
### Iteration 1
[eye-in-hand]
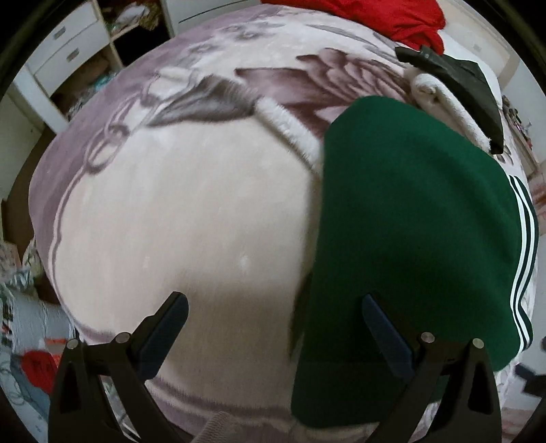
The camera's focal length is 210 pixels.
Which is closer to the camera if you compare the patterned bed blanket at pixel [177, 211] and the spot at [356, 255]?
Out of the patterned bed blanket at pixel [177, 211] and the spot at [356, 255], closest to the camera is the spot at [356, 255].
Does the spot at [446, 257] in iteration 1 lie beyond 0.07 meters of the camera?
Yes

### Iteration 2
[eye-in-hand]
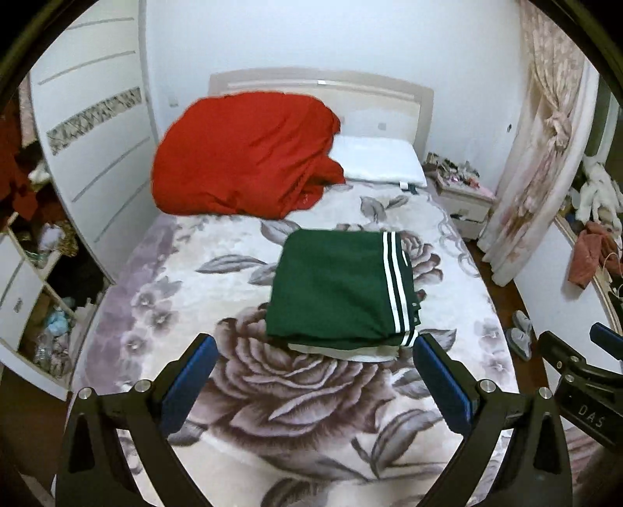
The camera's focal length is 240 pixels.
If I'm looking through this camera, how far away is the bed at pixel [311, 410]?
The distance from the camera to the bed at pixel [311, 410] is 0.408 meters.
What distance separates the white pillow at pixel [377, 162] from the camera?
The camera is separated from the white pillow at pixel [377, 162] by 0.958 meters.
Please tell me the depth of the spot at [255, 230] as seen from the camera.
From where the picture was taken, the spot at [255, 230] is about 0.754 meters away.
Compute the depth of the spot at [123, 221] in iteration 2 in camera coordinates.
The z-distance from the camera to the spot at [123, 221] in iteration 2 is 0.983 meters.
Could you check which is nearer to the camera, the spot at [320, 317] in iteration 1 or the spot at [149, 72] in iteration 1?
Between the spot at [320, 317] in iteration 1 and the spot at [149, 72] in iteration 1, the lens is nearest to the spot at [320, 317] in iteration 1.
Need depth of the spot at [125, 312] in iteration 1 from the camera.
From where the picture was taken, the spot at [125, 312] in iteration 1 is about 0.160 meters away.
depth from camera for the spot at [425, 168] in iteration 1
As far as I can tell, the spot at [425, 168] in iteration 1 is 0.148 meters from the camera.
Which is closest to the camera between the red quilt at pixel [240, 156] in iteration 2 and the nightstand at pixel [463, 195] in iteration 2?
Comparing the red quilt at pixel [240, 156] in iteration 2 with the nightstand at pixel [463, 195] in iteration 2, the nearer to the camera is the red quilt.
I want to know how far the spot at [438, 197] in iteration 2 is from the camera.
The distance from the camera to the spot at [438, 197] in iteration 2 is 0.936 meters.
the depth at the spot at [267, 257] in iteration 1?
Measured from the camera, the spot at [267, 257] in iteration 1 is 0.180 meters away.
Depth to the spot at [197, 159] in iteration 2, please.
The spot at [197, 159] in iteration 2 appears at a camera distance of 0.743 meters.
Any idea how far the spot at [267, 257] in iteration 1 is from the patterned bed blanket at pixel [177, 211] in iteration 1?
Between the spot at [267, 257] in iteration 1 and the patterned bed blanket at pixel [177, 211] in iteration 1, the distance is 0.099 meters.
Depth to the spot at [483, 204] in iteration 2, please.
The distance from the camera to the spot at [483, 204] in iteration 2 is 1.041 meters.
